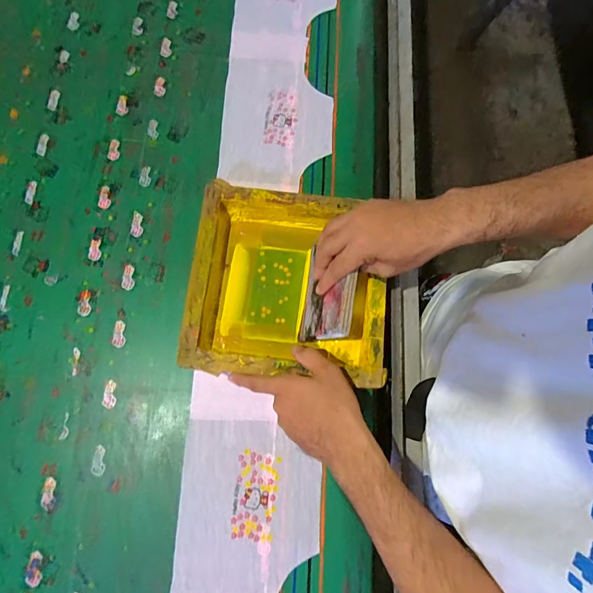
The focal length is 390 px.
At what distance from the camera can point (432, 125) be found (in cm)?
188.1

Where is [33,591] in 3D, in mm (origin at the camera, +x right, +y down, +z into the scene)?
(-300, 337, 445)

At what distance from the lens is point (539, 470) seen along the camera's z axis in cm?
25.7

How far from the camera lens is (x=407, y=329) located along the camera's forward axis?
54.2 cm

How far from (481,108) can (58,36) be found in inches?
67.36

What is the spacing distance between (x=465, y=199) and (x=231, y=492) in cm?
42.6

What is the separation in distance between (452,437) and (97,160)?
23.55 inches

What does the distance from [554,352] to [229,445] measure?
14.58 inches

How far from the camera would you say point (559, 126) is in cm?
165.2

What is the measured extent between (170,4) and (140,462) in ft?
2.395

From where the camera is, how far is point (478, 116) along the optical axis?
5.794ft

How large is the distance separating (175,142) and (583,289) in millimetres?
558

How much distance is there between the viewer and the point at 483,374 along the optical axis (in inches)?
13.17

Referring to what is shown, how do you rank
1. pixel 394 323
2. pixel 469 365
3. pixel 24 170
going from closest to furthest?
pixel 469 365, pixel 394 323, pixel 24 170

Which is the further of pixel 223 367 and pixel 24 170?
pixel 24 170

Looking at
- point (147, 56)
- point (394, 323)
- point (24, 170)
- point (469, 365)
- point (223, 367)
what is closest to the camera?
point (469, 365)

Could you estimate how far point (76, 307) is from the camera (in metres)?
0.523

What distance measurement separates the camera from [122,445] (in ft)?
1.598

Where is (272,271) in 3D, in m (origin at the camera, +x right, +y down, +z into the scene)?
(-0.034, -0.035, 0.543)

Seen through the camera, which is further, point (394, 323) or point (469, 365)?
point (394, 323)

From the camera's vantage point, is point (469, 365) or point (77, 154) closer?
point (469, 365)

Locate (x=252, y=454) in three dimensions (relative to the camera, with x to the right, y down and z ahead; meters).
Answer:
(-0.054, 0.197, 0.484)

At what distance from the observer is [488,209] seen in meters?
0.379
